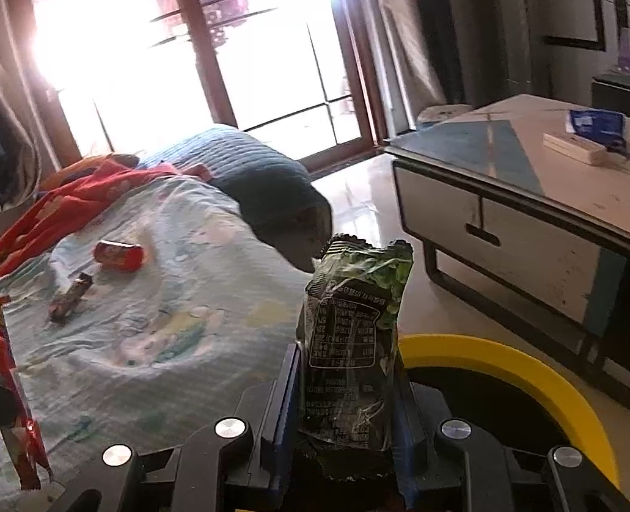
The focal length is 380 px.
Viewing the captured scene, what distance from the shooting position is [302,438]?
10.0 centimetres

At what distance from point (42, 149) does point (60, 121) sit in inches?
6.56

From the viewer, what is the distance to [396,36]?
1.682 metres

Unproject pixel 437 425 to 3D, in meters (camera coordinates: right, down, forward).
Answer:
(0.029, 0.041, 0.081)

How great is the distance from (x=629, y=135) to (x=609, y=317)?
0.559 m

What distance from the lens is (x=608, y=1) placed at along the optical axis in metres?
1.189

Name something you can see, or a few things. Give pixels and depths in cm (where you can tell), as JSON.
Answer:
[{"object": "red wrapper", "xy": [5, 371]}, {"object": "dark green snack bag", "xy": [354, 328], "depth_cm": 10.9}]

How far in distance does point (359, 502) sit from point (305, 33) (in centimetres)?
207.1

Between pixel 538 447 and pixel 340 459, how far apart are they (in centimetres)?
23.1

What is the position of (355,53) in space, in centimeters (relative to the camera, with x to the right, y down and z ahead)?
(21.2, -114.4, 188.9)

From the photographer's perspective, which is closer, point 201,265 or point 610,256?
point 201,265

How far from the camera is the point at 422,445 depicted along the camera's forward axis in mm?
73

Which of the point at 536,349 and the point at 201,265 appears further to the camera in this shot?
the point at 536,349

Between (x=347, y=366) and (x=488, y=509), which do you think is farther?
(x=347, y=366)

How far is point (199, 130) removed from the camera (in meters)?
1.568

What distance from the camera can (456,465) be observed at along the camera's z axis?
0.223ft

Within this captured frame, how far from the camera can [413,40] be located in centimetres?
163.2

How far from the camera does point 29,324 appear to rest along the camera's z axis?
1.290 feet
